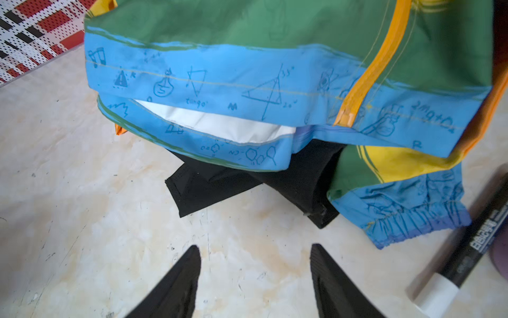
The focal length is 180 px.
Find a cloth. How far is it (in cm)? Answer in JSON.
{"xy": [401, 210], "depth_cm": 15.4}
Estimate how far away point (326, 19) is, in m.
0.107
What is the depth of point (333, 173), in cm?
16.6
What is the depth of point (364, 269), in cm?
16.4
